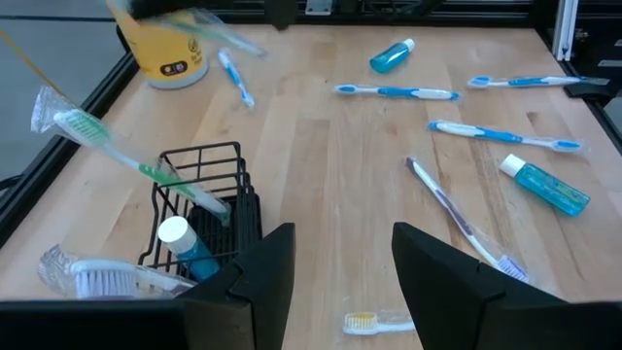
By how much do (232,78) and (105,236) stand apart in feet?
0.99

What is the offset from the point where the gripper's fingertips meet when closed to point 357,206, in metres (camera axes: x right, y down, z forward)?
(0.040, 0.014, 0.252)

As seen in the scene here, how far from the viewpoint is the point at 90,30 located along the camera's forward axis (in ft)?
8.01

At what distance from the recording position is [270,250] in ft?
0.27

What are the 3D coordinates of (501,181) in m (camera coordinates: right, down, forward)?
(0.225, 0.004, 0.376)

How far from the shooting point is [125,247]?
33.9 centimetres

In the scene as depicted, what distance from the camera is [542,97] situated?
0.47 m

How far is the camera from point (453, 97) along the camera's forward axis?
0.47 metres

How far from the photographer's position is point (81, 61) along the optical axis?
7.146ft

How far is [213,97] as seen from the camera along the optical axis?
0.49 m

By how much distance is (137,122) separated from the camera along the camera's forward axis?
464 mm

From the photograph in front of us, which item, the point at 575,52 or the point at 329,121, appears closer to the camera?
the point at 329,121

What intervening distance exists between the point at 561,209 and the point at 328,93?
336 millimetres

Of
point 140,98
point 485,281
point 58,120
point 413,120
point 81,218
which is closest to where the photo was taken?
point 485,281

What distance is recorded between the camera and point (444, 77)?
0.51 meters

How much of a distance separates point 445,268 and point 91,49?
291.8 centimetres

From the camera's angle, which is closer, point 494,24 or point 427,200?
point 427,200

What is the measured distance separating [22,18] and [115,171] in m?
3.35

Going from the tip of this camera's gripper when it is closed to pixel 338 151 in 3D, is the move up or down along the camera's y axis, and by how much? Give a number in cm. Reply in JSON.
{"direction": "up", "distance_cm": 5.4}

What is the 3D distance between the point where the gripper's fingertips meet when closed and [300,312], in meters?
0.21

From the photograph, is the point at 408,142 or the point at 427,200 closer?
the point at 427,200

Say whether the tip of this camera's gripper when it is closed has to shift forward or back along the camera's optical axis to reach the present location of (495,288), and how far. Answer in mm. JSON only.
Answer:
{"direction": "back", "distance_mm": 47}

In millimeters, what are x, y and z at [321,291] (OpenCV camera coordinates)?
(7, 109, 303)

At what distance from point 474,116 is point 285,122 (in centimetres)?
27.2

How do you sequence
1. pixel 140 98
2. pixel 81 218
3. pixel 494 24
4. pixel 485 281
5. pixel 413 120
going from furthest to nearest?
1. pixel 494 24
2. pixel 140 98
3. pixel 413 120
4. pixel 81 218
5. pixel 485 281

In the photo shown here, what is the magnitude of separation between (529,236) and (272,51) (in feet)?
1.60

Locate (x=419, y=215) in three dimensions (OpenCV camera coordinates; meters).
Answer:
(0.118, 0.042, 0.351)
